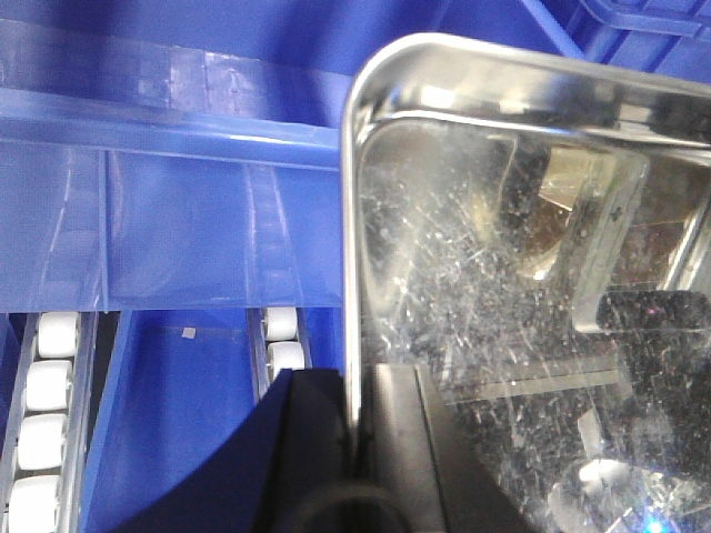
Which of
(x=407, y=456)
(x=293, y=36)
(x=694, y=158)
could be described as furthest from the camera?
(x=293, y=36)

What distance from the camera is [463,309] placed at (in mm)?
162

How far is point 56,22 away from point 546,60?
0.51 metres

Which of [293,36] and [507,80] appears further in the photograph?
[293,36]

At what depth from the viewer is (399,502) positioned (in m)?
0.07

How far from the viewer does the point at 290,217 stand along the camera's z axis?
0.34 m

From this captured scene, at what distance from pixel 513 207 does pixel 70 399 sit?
1.066ft

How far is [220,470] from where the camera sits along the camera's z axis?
0.250 ft

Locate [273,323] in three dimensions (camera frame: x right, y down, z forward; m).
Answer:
(-0.072, 0.088, 0.573)

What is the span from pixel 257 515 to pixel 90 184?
0.816 ft

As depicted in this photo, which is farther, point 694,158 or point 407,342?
point 694,158

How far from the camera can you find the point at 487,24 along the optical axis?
582 mm

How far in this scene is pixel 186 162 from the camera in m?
0.28

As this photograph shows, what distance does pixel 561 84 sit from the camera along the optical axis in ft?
0.58

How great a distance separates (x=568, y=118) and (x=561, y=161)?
0.01 metres

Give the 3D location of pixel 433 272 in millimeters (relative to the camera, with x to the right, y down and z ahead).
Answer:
(27, 10, 161)

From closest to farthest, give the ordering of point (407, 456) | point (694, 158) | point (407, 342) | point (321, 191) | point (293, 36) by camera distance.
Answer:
point (407, 456), point (407, 342), point (694, 158), point (321, 191), point (293, 36)

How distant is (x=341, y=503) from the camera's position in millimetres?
78

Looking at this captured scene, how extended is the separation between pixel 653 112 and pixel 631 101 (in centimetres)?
1.3

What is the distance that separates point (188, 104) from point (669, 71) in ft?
1.74

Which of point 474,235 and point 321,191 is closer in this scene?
point 474,235

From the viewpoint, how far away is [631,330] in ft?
0.61

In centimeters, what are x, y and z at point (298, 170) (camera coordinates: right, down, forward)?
(-2.4, -3.8, 29.8)
